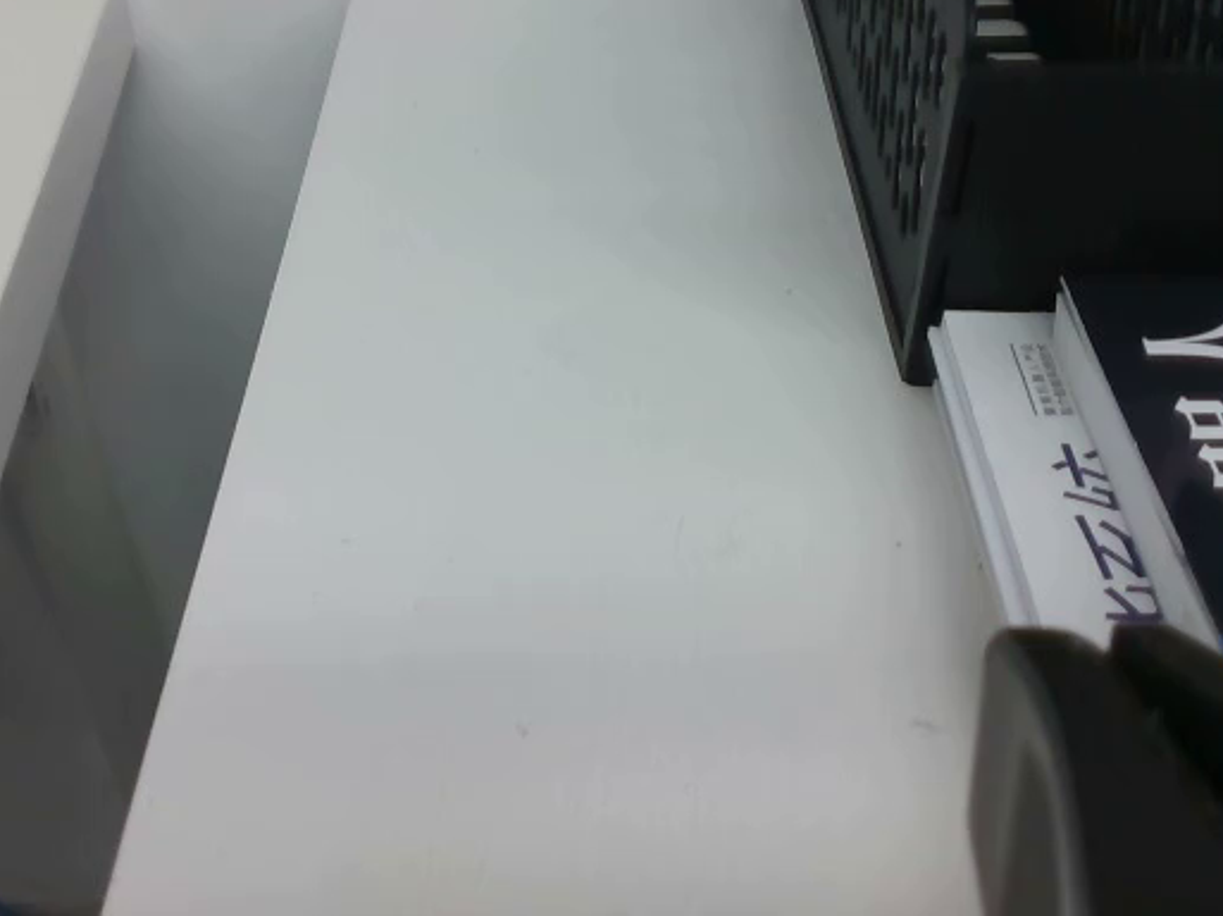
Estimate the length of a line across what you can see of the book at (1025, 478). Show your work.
True span ≈ 2.9 cm
Endpoints: (971, 495), (1096, 456)
Apparent span = √((1096 - 971)² + (495 - 456)²) = 131 px
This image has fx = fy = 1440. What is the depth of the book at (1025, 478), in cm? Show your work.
Distance = focal length · true span / apparent span = 1440 · 2.9 / 131 = 31.9 cm
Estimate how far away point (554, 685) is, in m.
0.31
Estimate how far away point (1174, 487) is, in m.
0.30
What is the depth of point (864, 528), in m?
0.34
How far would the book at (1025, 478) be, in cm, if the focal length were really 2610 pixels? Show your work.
Distance = focal length · true span / apparent span = 2610 · 2.9 / 131 = 57.8 cm
